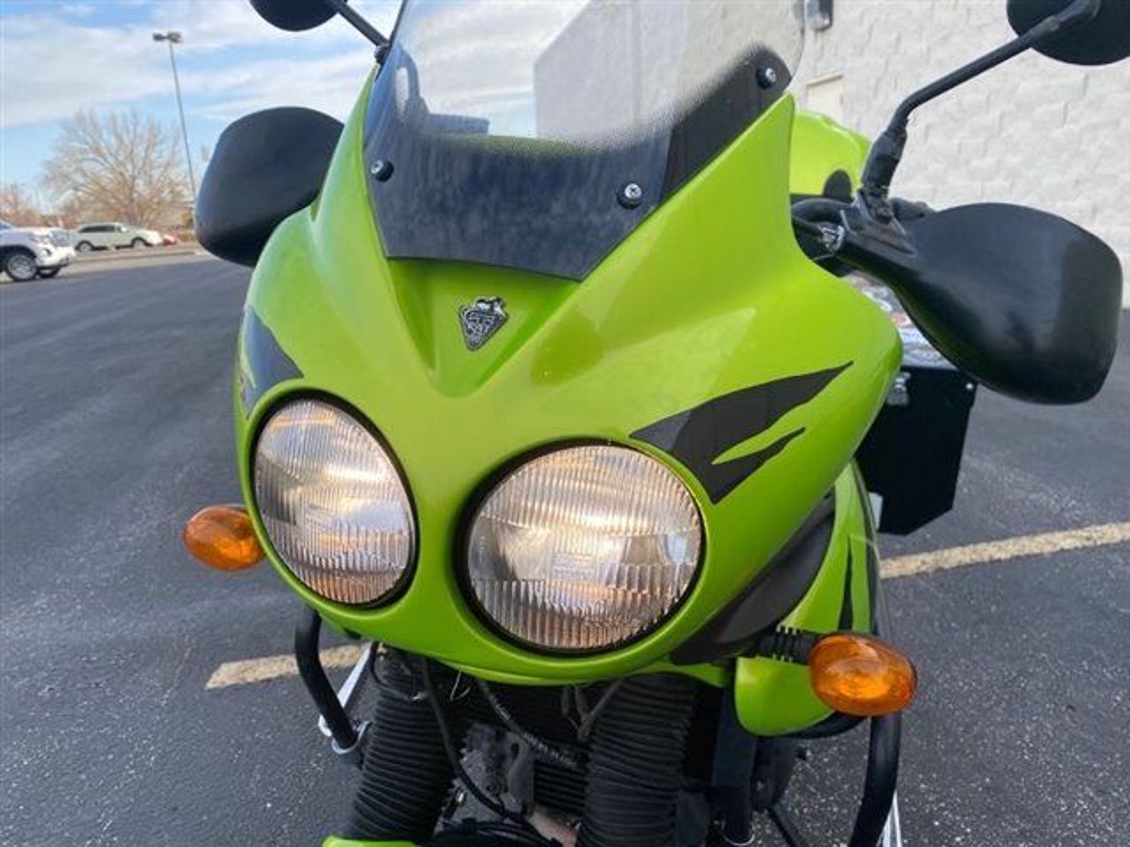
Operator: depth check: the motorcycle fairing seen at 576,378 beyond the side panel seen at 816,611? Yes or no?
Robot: no
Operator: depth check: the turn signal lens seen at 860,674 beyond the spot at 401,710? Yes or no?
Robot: no
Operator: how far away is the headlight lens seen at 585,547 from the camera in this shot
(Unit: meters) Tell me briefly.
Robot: The distance between the lens and the headlight lens seen at 585,547 is 0.802 m.
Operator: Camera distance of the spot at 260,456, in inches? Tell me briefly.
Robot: The estimated depth of the spot at 260,456 from the camera is 34.2 in.
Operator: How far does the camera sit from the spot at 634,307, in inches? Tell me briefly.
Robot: The spot at 634,307 sits 32.0 in from the camera.
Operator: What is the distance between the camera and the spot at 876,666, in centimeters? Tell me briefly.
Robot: The spot at 876,666 appears at a camera distance of 90.1 cm.
